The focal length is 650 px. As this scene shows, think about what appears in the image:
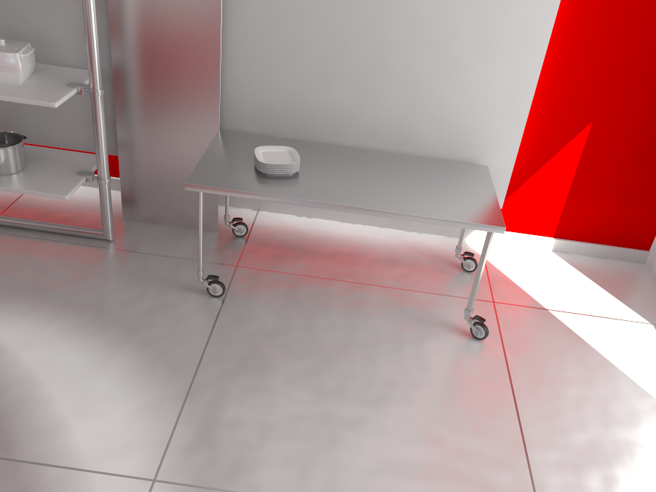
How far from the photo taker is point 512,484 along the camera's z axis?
2639 millimetres

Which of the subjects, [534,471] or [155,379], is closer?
[534,471]

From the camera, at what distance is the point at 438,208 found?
10.4ft

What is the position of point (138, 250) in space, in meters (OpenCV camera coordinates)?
(-1.10, 0.03, 3.78)

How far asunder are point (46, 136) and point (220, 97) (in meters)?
1.14

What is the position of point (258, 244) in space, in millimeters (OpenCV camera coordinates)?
(-425, -7, 3973)

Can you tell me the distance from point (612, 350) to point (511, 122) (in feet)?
4.44

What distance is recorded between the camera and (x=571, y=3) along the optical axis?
138 inches

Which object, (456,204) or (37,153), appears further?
(37,153)

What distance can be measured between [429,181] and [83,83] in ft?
6.24

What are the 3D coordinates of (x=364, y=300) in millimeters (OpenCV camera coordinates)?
(203, 306, 3598)

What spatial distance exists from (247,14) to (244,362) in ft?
5.92

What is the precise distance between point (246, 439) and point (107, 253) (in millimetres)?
1583

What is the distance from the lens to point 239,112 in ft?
12.1

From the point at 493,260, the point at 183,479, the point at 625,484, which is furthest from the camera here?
the point at 493,260

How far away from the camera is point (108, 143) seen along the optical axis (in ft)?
12.7

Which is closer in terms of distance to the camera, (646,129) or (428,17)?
(428,17)

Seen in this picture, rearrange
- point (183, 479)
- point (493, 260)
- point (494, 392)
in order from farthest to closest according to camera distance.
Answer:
point (493, 260) > point (494, 392) > point (183, 479)

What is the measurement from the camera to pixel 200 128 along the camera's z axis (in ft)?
12.1

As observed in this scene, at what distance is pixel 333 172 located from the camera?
133 inches

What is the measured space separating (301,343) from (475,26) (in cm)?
186

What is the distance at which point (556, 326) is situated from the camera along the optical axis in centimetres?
359

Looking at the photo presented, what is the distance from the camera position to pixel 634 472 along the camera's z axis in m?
2.76
